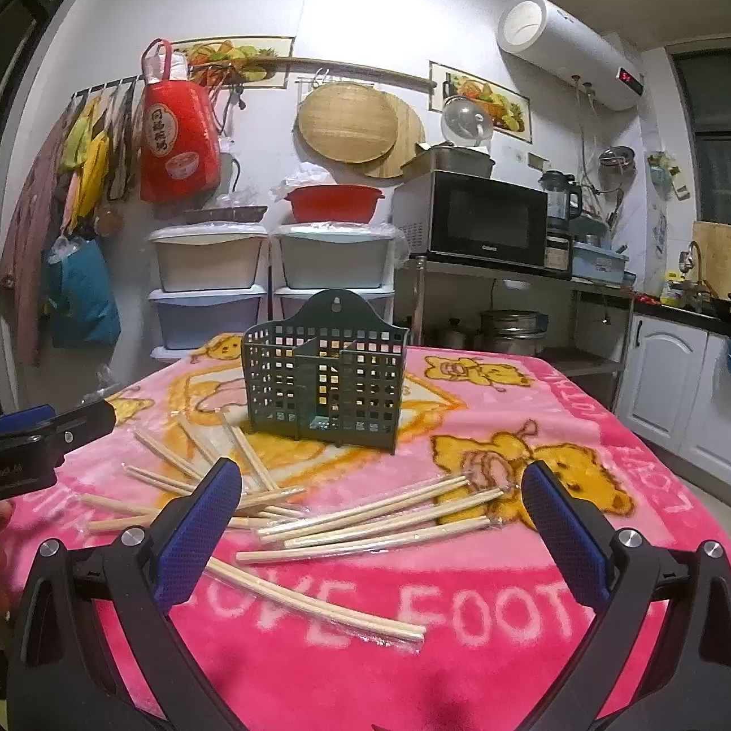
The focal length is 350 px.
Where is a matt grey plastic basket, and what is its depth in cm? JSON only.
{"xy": [323, 372], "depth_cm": 35.7}
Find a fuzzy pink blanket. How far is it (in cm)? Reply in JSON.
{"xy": [499, 612], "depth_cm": 16.5}
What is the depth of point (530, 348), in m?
1.152
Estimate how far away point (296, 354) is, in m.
0.352
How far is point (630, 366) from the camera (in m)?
1.389
